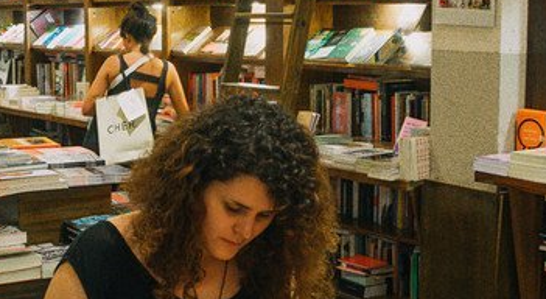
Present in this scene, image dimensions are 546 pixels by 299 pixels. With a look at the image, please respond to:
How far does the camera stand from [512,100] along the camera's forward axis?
158 inches

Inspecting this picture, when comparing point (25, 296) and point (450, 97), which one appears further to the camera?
point (450, 97)

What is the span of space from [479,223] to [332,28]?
5.56ft

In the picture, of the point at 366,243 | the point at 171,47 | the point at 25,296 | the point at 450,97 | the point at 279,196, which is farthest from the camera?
the point at 171,47

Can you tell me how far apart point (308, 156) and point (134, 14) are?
3535 mm

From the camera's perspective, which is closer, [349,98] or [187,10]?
[349,98]

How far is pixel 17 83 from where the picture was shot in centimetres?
856

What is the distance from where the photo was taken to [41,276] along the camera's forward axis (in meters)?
3.31

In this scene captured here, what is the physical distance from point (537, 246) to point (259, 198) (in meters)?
2.45

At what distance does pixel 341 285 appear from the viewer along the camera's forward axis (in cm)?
510

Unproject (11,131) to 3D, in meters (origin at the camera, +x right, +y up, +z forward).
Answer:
(-2.04, 0.14, 8.40)

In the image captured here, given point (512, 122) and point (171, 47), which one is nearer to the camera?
point (512, 122)

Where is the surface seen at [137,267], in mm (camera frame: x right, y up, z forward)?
(-245, -213, 1928)

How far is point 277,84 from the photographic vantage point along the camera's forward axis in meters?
5.32

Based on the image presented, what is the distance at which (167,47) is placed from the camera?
633 centimetres

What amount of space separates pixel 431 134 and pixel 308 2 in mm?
786

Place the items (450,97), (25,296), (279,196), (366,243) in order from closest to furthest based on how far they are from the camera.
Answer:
(279,196) < (25,296) < (450,97) < (366,243)

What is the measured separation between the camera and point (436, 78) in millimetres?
4269

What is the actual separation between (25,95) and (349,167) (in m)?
3.82

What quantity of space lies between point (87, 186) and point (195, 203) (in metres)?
1.65

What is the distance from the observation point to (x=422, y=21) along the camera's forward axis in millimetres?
4969

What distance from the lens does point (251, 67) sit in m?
5.98

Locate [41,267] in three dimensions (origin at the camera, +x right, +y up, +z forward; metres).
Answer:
(-0.72, -0.36, 3.31)
